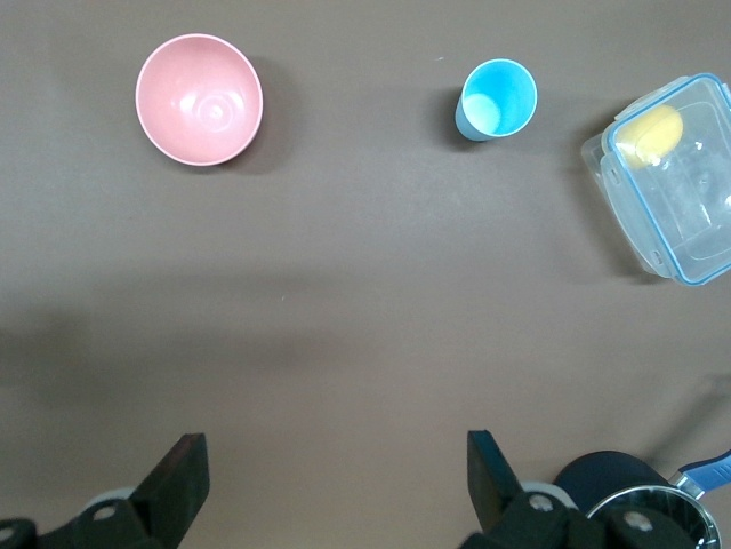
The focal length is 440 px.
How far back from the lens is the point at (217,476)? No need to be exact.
57 centimetres
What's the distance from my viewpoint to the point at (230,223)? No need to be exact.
53 centimetres
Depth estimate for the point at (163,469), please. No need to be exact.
12 centimetres
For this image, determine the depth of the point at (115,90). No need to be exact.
51 centimetres
